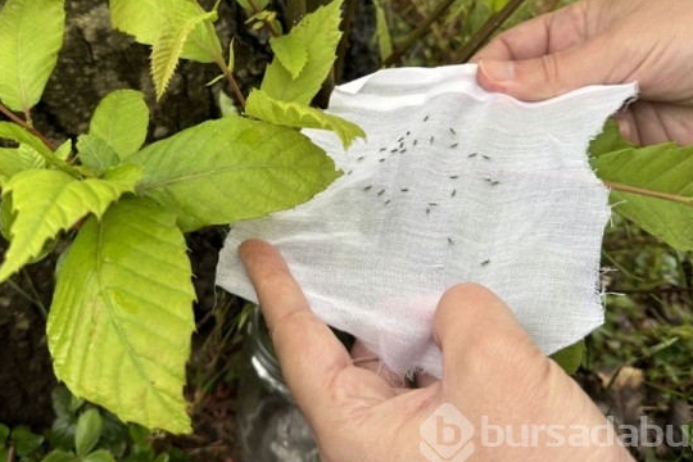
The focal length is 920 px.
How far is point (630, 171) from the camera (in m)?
0.407
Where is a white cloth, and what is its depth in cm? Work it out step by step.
Pixel: (448, 212)
Edge pixels: (217, 273), (594, 177)
Apparent span = √((594 − 217)² + (273 − 177)²) = 389 px
Physical span ≈ 17.5 cm
Distance from the camera = focal length × physical span ÷ apparent span = 920 × 17.5 ÷ 389 = 41.4 cm
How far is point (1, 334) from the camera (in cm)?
48.0
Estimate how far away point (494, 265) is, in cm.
39.4
